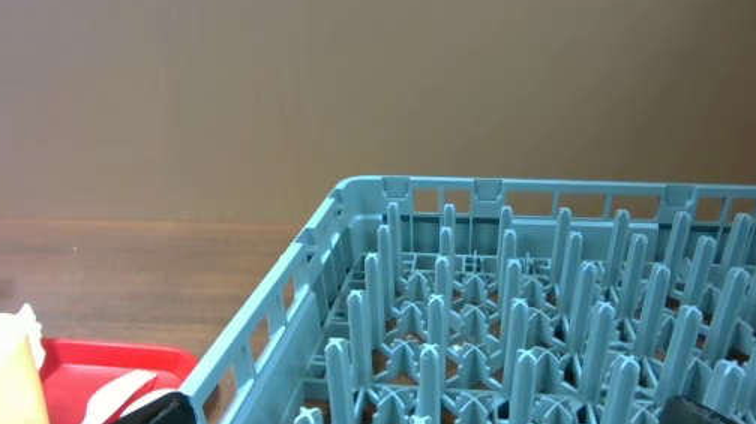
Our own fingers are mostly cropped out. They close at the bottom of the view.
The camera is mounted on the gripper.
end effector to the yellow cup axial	5.3 inches
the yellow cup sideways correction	left 9.6 inches
